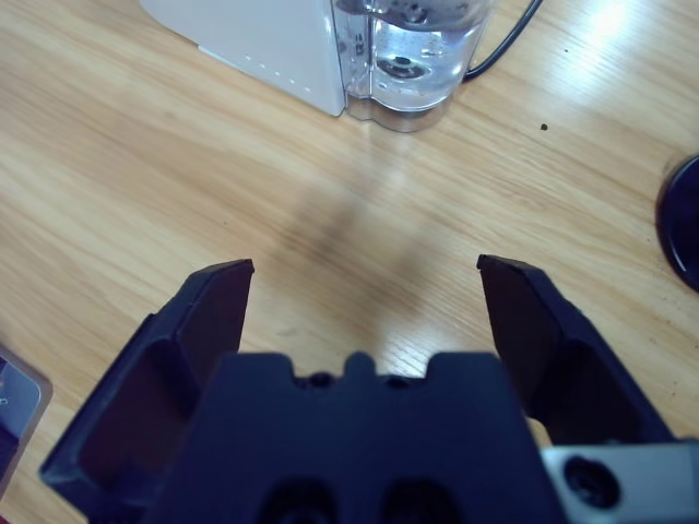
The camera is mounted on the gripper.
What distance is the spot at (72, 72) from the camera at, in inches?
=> Close to 9.9 inches.
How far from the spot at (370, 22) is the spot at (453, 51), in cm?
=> I'd say 4.6 centimetres.
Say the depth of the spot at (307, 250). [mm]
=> Approximately 231 millimetres.
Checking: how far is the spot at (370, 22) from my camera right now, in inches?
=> 5.9 inches.
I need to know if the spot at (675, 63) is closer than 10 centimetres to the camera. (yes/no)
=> No
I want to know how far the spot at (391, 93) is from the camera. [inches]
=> I'd say 7.7 inches.
